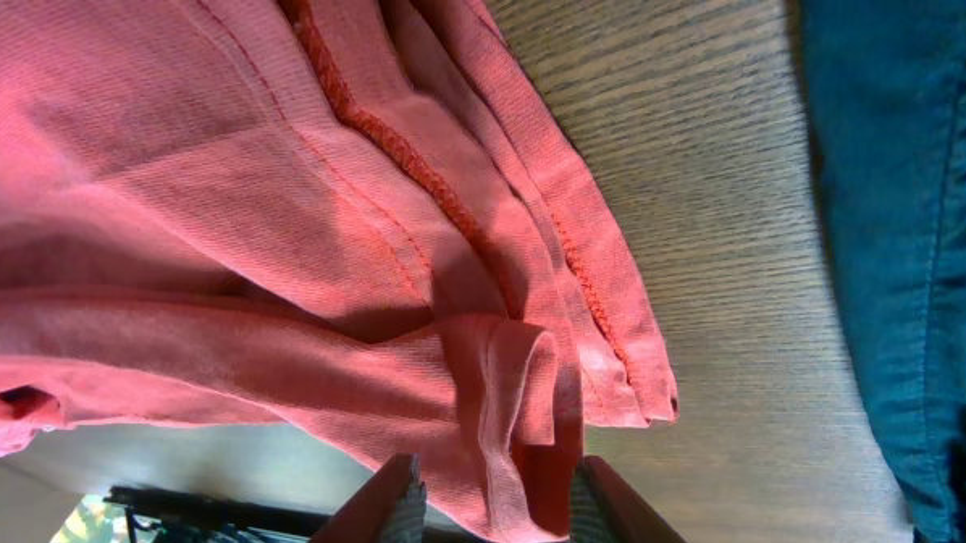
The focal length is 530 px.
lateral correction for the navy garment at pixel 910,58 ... right
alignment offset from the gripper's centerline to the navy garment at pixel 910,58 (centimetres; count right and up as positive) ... [6, 7]
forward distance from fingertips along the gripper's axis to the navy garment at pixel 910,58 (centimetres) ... 1
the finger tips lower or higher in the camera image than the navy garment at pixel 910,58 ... lower
